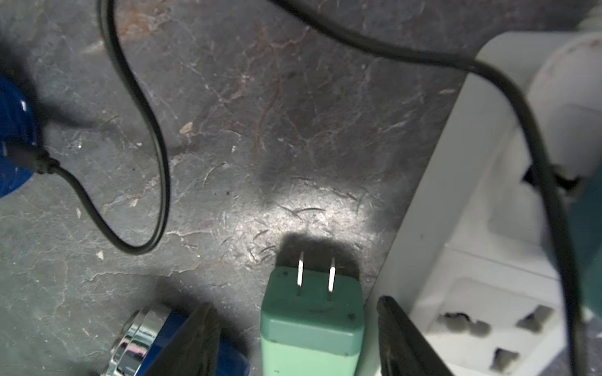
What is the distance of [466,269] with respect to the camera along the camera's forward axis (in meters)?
0.08

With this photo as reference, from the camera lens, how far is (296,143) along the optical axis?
109 millimetres

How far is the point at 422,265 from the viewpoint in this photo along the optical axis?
92mm

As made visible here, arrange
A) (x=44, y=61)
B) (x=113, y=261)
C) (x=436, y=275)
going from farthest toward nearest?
(x=113, y=261)
(x=44, y=61)
(x=436, y=275)

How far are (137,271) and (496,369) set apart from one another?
165mm

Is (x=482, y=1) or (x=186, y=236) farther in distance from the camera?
(x=186, y=236)

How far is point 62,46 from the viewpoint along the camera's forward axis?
10.4 cm

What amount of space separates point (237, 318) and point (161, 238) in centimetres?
5.8

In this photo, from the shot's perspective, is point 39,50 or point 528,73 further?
point 39,50

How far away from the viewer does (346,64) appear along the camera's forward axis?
0.310ft

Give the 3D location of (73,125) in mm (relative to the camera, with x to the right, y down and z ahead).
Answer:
(-101, -26, 118)

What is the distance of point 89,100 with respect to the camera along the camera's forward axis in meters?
0.11

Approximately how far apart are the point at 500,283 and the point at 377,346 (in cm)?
4.1

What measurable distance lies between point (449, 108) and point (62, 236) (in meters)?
0.19

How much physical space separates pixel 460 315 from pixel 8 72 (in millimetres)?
197

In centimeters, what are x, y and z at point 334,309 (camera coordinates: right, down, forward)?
(1.3, 4.6, 11.5)

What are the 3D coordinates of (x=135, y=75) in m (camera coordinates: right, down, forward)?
(-0.066, -0.042, 0.105)

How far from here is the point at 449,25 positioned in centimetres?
8.6

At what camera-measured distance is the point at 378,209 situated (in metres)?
0.12

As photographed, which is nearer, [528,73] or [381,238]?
[528,73]

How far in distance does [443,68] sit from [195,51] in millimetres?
88

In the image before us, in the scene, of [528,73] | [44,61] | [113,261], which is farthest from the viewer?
[113,261]

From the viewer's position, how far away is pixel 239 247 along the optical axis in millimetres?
134
